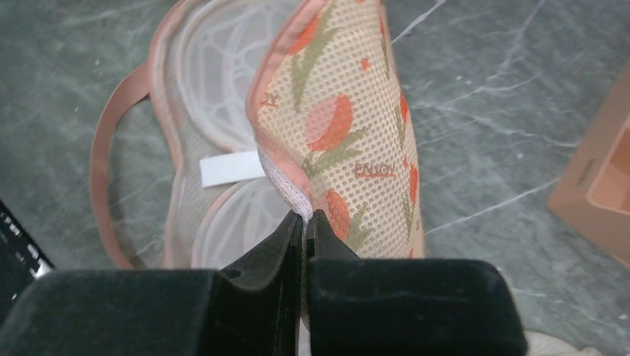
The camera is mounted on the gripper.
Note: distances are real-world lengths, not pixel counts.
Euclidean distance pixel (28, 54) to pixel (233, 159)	19.8 centimeters
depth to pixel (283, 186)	14.0 centimeters
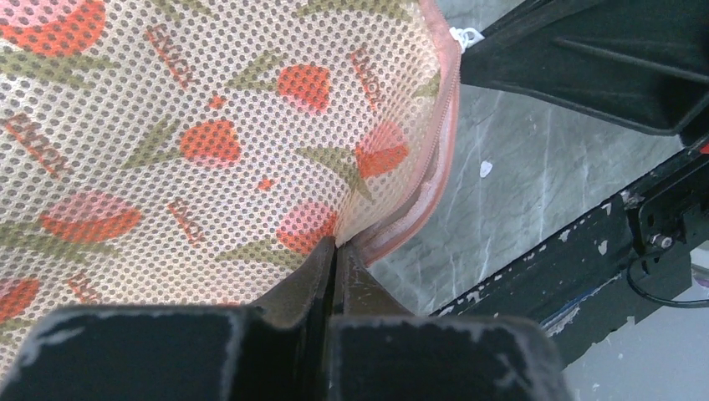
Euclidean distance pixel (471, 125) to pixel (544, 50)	9.0 centimeters
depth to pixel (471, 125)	21.8 centimeters
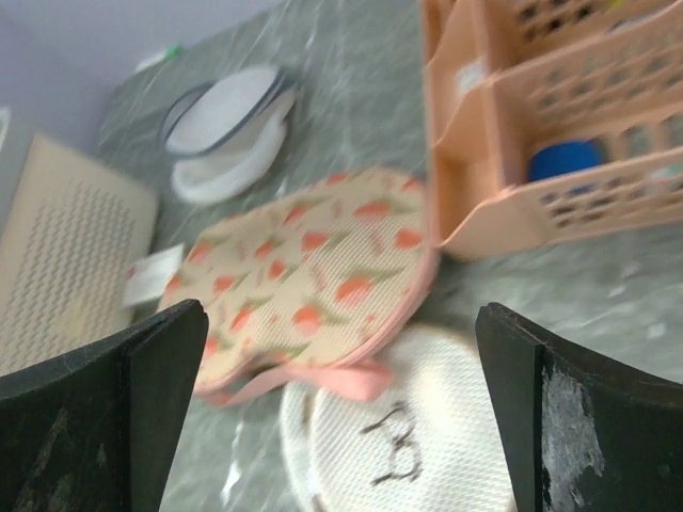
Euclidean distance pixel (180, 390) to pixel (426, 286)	22.0 centimeters
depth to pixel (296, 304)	36.7 centimeters
